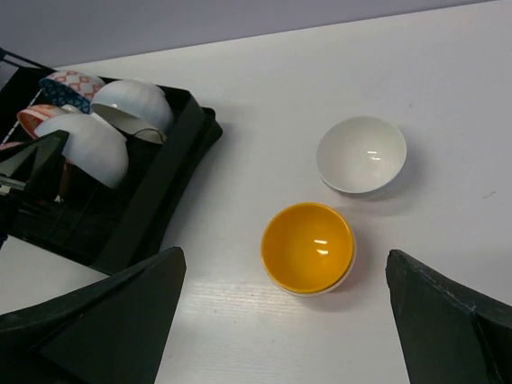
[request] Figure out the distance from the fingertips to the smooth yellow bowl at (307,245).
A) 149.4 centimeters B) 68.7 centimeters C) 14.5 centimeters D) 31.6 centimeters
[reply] D
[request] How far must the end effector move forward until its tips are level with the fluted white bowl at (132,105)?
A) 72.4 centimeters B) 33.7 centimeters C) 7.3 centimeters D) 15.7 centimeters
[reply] B
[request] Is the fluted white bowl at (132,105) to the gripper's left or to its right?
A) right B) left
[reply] B
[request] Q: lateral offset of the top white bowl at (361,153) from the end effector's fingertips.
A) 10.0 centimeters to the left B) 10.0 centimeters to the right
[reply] B
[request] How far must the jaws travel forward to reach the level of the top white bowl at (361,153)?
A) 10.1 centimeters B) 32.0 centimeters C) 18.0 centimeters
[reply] B
